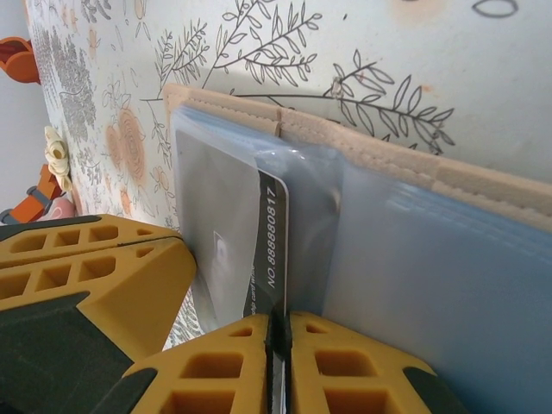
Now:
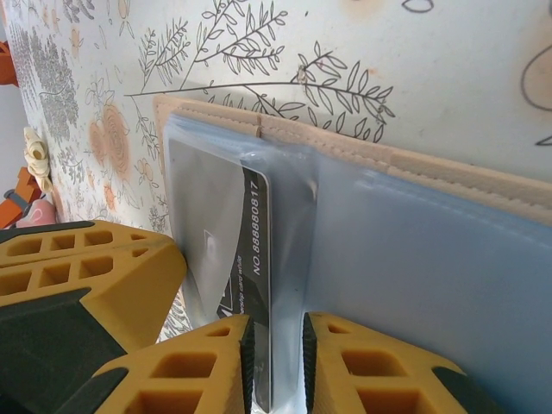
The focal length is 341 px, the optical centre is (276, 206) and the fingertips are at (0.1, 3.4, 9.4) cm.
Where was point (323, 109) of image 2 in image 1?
[362, 129]
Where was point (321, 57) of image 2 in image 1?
[361, 68]
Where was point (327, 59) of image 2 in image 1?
[369, 71]
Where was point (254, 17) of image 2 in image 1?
[282, 20]
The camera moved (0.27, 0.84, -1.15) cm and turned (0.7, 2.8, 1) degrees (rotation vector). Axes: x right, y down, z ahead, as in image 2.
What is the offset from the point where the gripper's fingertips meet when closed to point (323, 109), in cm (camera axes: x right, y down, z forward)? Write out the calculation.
Match in image 1: (362, 129)
Lens distortion: small
Without the rotation = (362, 129) rotated by (-0.7, -2.8, -1) degrees = (343, 133)
Parallax in y = 133 - 109 = 24 px
Pixels from centre = 133 - 206 = -73 px
Depth = (focal length * move down - pixels from centre * move ahead) / parallax = (341 * 0.84 - (-73) * (-1.15)) / 24 = (286.44 - 83.95) / 24 = 202.49 / 24 = 8.4 cm
Right of the camera = (x - centre x) * depth / focal length = (323 - 276) * 8.4 / 341 = 1.2 cm
Down from the camera = (y - centre y) * depth / focal length = (109 - 206) * 8.4 / 341 = -2.4 cm
From the fingertips = (right, down, depth) - fingertips = (1.2, -2.4, 8.4) - (0.1, 3.4, 9.4) = (1.1, -5.8, -1.0) cm
If I closed now, would that point be between the fingertips? no
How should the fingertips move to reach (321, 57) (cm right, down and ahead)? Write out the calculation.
Match in image 1: (361, 68)
Lens distortion: small
Without the rotation = (361, 68) rotated by (-0.7, -2.8, -1) degrees = (341, 73)
Parallax in x = 341 - 321 = 20 px
Pixels from centre = 341 - 276 = 65 px
Depth = (focal length * move right - pixels from centre * move ahead) / parallax = (341 * 0.27 - 65 * (-1.15)) / 20 = (92.07 - (-74.75)) / 20 = 166.82 / 20 = 8.3 cm
Right of the camera = (x - centre x) * depth / focal length = (321 - 276) * 8.3 / 341 = 1.1 cm
Down from the camera = (y - centre y) * depth / focal length = (57 - 206) * 8.3 / 341 = -3.6 cm
From the fingertips = (right, down, depth) - fingertips = (1.1, -3.6, 8.3) - (0.1, 3.4, 9.4) = (1.0, -7.0, -1.1) cm
If I closed now, would that point be between the fingertips? no
